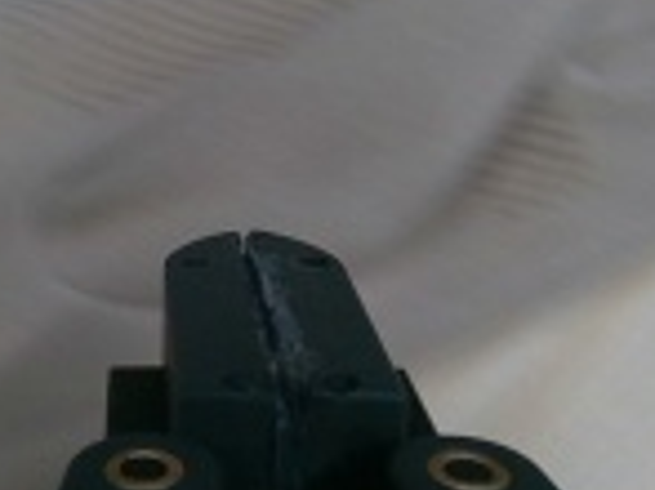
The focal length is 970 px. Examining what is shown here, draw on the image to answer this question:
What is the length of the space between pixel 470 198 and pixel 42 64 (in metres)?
0.079

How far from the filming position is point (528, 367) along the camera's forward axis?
160mm

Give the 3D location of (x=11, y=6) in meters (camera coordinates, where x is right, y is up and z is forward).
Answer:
(-0.060, 0.045, 0.176)

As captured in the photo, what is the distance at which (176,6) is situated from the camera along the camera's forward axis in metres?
0.180

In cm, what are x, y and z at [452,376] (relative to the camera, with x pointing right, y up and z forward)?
(1.9, -2.1, 15.7)

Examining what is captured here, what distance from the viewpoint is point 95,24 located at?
176mm

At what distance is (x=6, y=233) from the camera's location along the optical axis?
154 millimetres

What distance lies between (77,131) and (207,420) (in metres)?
0.100

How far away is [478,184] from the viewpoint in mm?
174

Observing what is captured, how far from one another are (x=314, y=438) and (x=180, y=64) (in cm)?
11.1

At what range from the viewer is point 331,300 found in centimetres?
9.3

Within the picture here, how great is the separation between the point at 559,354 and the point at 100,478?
0.350 ft

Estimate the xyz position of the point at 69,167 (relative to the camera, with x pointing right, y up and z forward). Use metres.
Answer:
(-0.044, 0.013, 0.161)

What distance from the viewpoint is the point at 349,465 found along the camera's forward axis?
0.260 ft

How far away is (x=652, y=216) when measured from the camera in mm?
176

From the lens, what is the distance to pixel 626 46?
0.192 m
